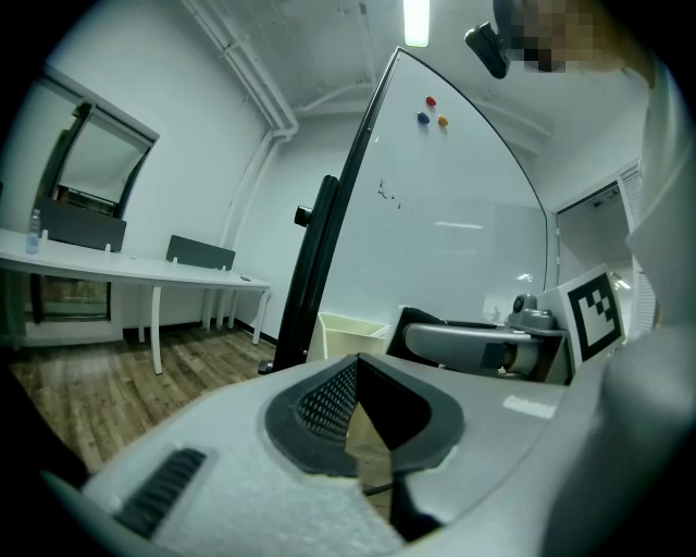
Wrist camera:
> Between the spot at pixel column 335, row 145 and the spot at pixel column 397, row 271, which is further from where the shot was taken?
the spot at pixel column 335, row 145
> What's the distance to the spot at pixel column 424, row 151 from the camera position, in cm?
25 cm
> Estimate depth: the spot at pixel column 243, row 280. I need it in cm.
152 cm
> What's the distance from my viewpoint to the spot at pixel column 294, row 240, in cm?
183 cm
